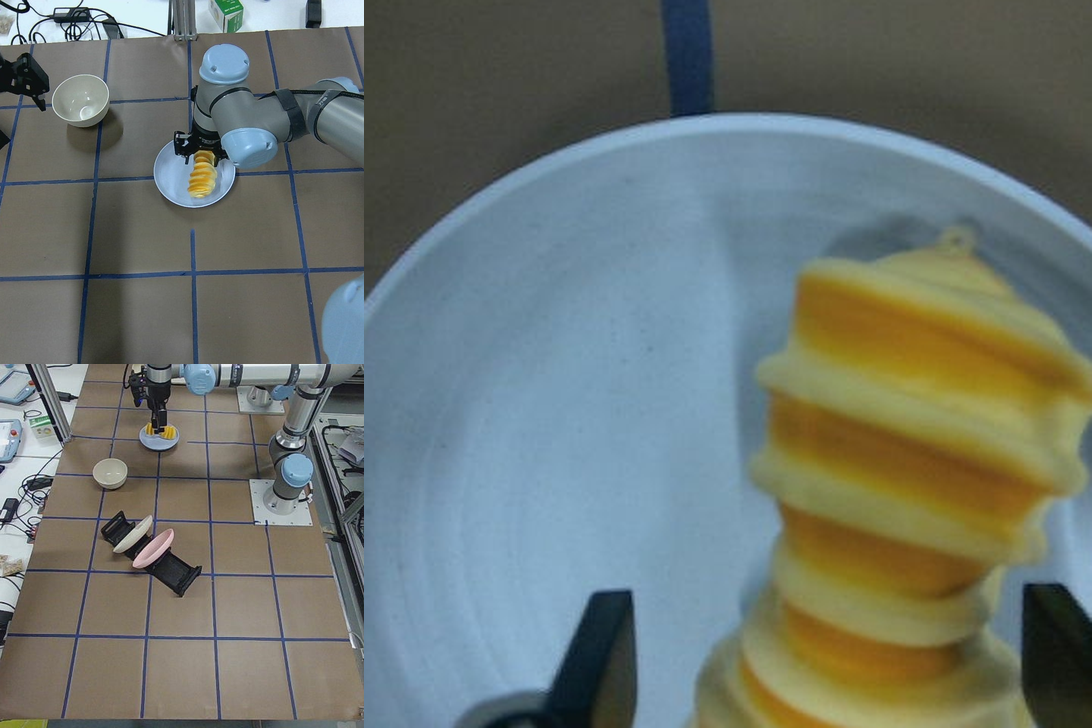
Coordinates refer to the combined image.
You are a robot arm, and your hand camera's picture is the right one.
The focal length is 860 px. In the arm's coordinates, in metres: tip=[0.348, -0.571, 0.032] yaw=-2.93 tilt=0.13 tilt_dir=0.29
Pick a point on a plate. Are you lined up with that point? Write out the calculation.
Plate: pixel (538, 424)
Where the gripper would land: (825, 623)
Error right in the picture ≈ -0.067 m
Error up in the picture ≈ 0.030 m
Picture right, in the arm's axes = (cos(yaw), sin(yaw)) = (cos(-2.93), sin(-2.93)) = (-0.978, -0.210)
Picture up, in the arm's axes = (-sin(yaw), cos(yaw)) = (0.210, -0.978)
Move = error right × picture right + error up × picture up = -0.067 × (-0.978, -0.210) + 0.030 × (0.210, -0.978) = (0.072, -0.015) m
New position = tip + move = (0.348, -0.571) + (0.072, -0.015) = (0.420, -0.586) m
Distance to move = √(0.072² + (-0.015)²) = 0.074 m
Lined up (within 0.02 m)? 0.074 ≥ 0.02, so no
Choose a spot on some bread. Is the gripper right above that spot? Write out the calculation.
Bread: pixel (925, 424)
Where the gripper would land: (825, 623)
Error right in the picture ≈ 0.018 m
Error up in the picture ≈ 0.042 m
Picture right, in the arm's axes = (cos(yaw), sin(yaw)) = (cos(-2.93), sin(-2.93)) = (-0.978, -0.210)
Picture up, in the arm's axes = (-sin(yaw), cos(yaw)) = (0.210, -0.978)
Move = error right × picture right + error up × picture up = 0.018 × (-0.978, -0.210) + 0.042 × (0.210, -0.978) = (-0.009, -0.045) m
New position = tip + move = (0.348, -0.571) + (-0.009, -0.045) = (0.339, -0.616) m
Distance to move = √((-0.009)² + (-0.045)²) = 0.046 m
Lined up (within 0.02 m)? 0.046 ≥ 0.02, so no
